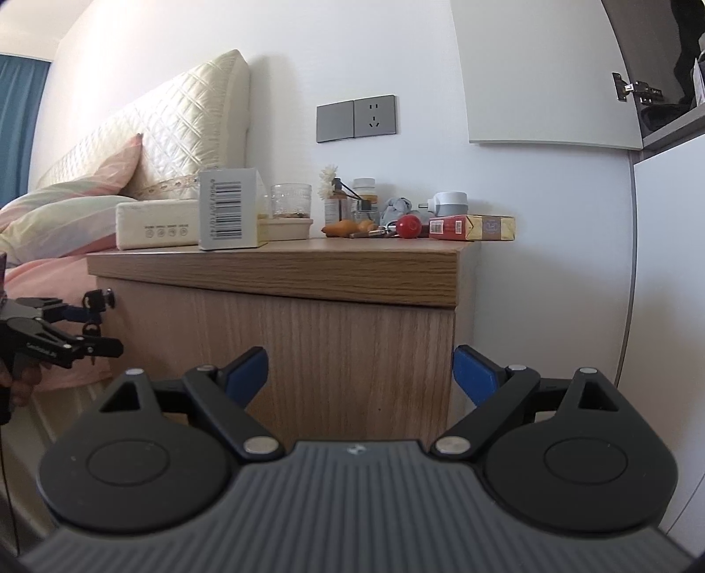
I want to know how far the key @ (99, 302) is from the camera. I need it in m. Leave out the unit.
0.274

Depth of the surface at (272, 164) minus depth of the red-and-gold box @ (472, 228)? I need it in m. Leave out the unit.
0.451

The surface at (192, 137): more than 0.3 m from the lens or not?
yes

